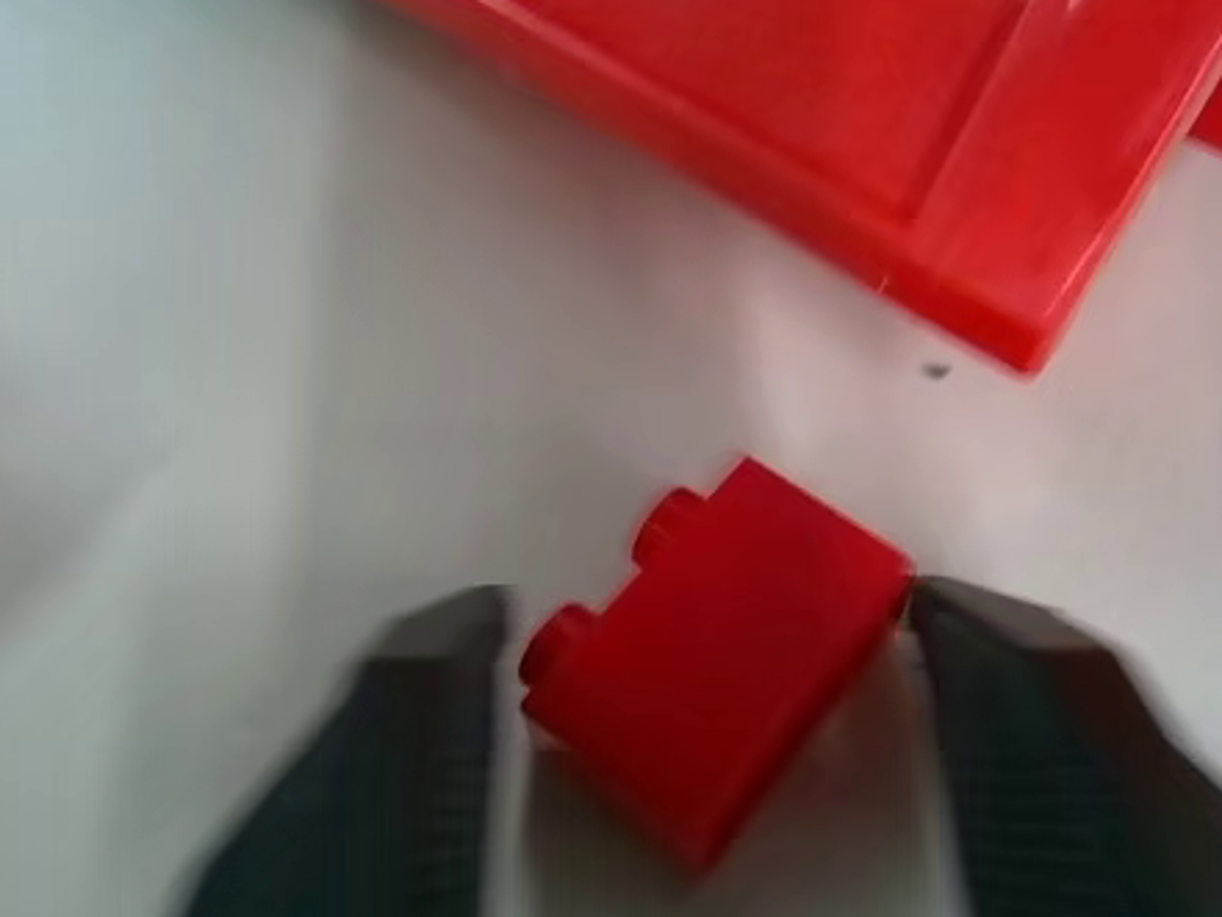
**Question:** I'd like to know the width of the small red block at (716, 646). [mm] Roughly is fine. Tell me briefly.
**Answer:** Looks like 22 mm.

**Question:** Report the longest visible dimension of the small red block at (716, 646). [mm] Roughly is fine. Tell me briefly.
**Answer:** About 35 mm.

